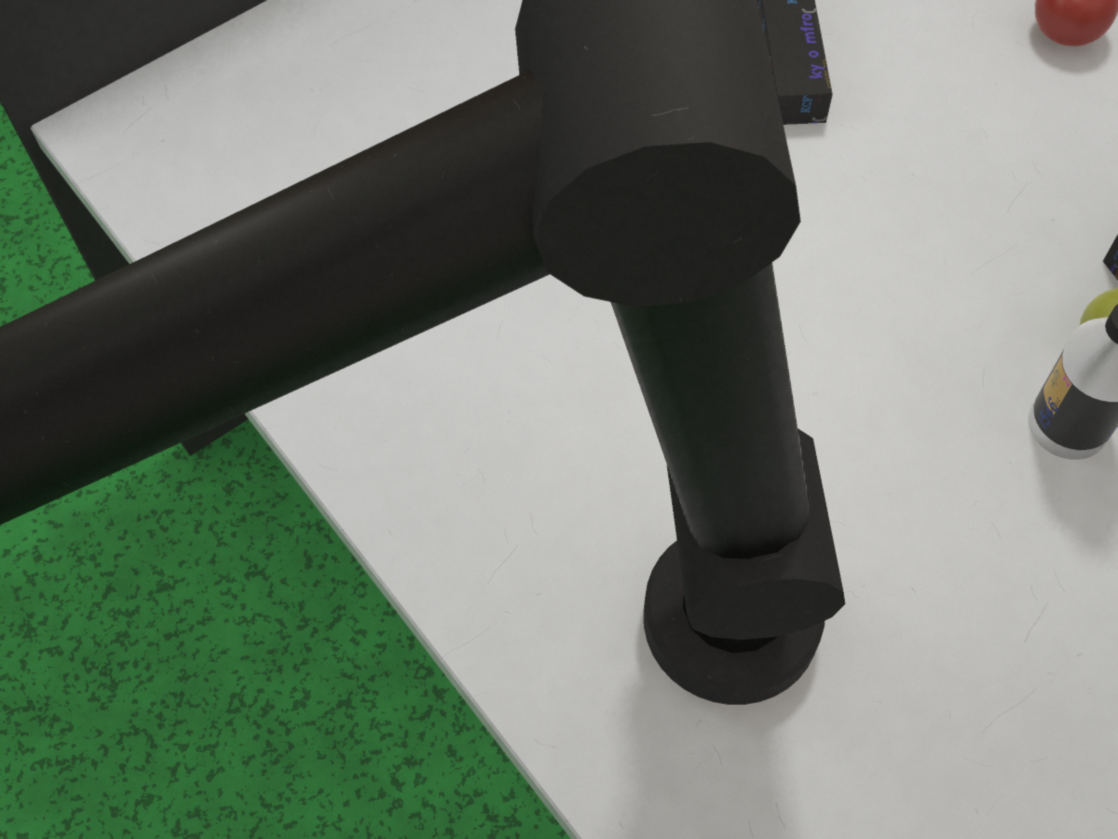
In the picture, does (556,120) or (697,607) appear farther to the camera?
(697,607)

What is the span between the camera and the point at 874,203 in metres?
1.15

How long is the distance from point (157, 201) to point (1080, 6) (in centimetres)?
80.0

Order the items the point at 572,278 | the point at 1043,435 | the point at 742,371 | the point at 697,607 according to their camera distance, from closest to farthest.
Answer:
1. the point at 572,278
2. the point at 742,371
3. the point at 697,607
4. the point at 1043,435

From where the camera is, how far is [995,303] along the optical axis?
1.10 m

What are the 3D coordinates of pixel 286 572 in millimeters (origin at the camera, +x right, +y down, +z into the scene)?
(-324, 182, 1650)

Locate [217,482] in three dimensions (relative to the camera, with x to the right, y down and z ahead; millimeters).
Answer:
(-421, 78, 1710)

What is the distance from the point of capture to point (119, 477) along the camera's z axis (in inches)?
67.54

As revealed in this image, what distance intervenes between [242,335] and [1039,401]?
0.70 metres

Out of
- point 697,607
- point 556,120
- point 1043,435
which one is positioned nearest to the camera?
point 556,120

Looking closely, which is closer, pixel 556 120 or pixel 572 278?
pixel 556 120

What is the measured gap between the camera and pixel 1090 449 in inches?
40.19

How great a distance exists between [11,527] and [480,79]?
86.6 cm

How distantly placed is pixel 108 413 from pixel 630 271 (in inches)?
7.99

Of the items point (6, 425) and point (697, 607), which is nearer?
point (6, 425)

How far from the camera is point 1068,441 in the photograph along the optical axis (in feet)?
3.33

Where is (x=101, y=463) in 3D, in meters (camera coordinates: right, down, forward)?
(-0.178, 0.017, 0.540)

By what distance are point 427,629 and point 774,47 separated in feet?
1.92

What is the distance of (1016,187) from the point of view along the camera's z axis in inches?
45.61

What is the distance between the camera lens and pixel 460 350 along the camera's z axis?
3.569ft

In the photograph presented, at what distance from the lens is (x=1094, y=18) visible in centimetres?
118.7

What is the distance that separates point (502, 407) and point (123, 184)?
15.50 inches

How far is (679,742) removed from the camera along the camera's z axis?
93.3 cm
